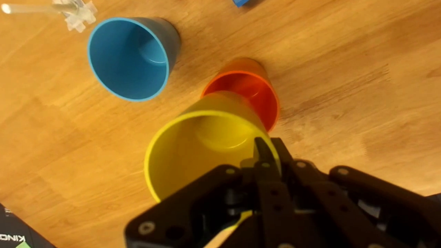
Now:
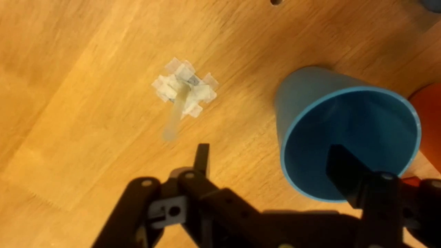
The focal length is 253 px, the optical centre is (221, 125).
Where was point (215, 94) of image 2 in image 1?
[95, 19]
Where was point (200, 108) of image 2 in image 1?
[84, 26]
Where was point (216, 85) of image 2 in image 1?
[96, 12]
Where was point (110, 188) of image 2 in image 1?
[13, 72]
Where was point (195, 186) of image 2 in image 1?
on the gripper
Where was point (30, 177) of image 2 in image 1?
out of view
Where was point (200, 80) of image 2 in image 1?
[84, 4]
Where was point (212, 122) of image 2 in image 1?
hidden
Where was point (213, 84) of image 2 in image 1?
[93, 10]
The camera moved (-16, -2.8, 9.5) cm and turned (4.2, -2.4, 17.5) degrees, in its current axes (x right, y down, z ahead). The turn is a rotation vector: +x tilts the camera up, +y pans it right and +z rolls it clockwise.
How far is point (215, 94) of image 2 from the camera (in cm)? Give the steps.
In image 1: (95, 19)
Lens distortion: small
Without the rotation = (95, 19) rotated by (-4.2, 2.4, -17.5) degrees = (88, 81)
Disparity in x = 88 − 215 = -127 px
Pixels from centre = 88 − 221 = -133 px
Depth = (focal length × move right − pixels from centre × move ahead) ÷ disparity = (253 × (-16) − (-133) × 9.5) ÷ (-127) = (-4048 − (-1263.5)) ÷ (-127) = -2784.5 ÷ (-127) = 21.9 cm
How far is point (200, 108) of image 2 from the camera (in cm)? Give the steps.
In image 1: (84, 26)
Lens distortion: small
Without the rotation = (84, 26) rotated by (-4.2, 2.4, -17.5) degrees = (80, 90)
Disparity in x = 80 − 200 = -120 px
Pixels from centre = 80 − 221 = -141 px
Depth = (focal length × move right − pixels from centre × move ahead) ÷ disparity = (253 × (-16) − (-141) × 9.5) ÷ (-120) = (-4048 − (-1339.5)) ÷ (-120) = -2708.5 ÷ (-120) = 22.6 cm
